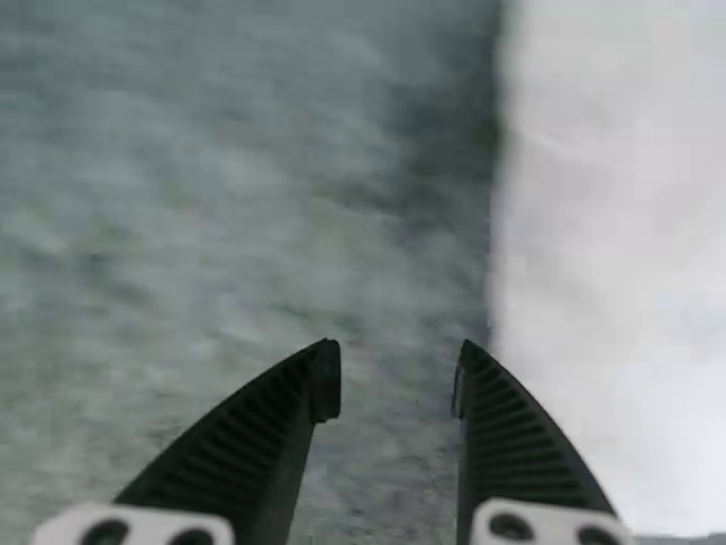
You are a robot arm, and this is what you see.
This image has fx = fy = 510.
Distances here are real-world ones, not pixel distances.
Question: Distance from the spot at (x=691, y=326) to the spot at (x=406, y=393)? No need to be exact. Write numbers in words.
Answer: nine centimetres

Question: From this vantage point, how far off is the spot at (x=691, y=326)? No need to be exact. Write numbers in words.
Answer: fifteen centimetres

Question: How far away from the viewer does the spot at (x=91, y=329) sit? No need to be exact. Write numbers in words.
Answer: seventeen centimetres

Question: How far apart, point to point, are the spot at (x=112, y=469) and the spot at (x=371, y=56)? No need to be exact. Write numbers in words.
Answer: eighteen centimetres

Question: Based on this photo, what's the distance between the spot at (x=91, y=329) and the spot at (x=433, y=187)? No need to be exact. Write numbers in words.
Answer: twelve centimetres

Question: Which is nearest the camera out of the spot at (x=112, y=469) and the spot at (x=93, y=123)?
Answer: the spot at (x=93, y=123)

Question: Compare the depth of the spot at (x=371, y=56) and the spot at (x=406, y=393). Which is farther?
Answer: the spot at (x=406, y=393)

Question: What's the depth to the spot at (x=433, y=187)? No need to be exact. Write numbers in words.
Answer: fourteen centimetres

